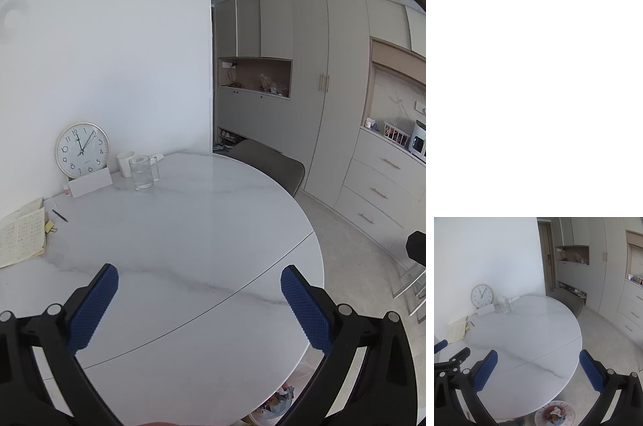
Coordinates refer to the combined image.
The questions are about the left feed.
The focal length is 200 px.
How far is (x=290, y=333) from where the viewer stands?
36.3 centimetres

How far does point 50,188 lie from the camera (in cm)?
70.1

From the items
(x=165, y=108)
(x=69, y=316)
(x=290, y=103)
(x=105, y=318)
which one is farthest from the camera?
(x=290, y=103)

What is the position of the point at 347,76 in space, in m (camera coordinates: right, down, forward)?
(1.185, -1.161, 1.143)

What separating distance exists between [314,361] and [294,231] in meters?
0.903

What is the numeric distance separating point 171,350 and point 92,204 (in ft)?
2.027

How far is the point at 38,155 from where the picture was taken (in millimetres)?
594

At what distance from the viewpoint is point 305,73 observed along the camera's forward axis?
57.19 inches

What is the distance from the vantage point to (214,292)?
44.9 centimetres

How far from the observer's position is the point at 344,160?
1552mm

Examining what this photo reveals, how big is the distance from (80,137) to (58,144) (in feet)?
0.356

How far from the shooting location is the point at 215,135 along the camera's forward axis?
3028 mm

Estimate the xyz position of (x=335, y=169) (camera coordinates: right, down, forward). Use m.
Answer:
(1.198, -0.415, 1.673)

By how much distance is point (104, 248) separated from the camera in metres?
0.532

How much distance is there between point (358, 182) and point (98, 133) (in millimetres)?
2007

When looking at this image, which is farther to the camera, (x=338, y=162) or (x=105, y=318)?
(x=338, y=162)

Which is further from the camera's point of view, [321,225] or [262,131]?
[262,131]
